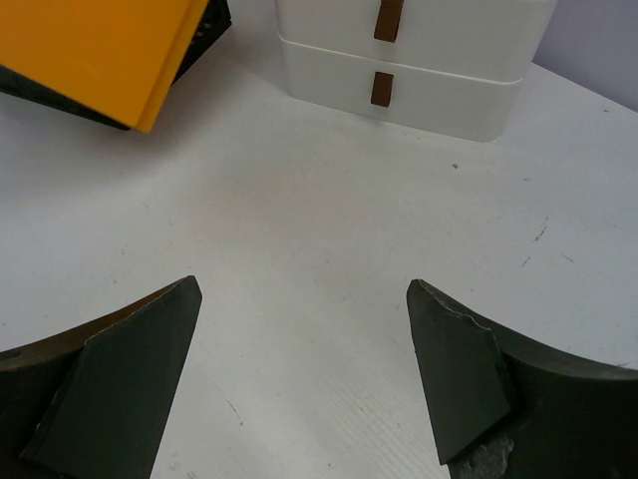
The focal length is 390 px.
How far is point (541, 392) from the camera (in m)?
0.062
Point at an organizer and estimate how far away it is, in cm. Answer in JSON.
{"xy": [435, 65], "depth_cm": 38.6}
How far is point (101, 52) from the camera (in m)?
0.346
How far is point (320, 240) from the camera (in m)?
0.382
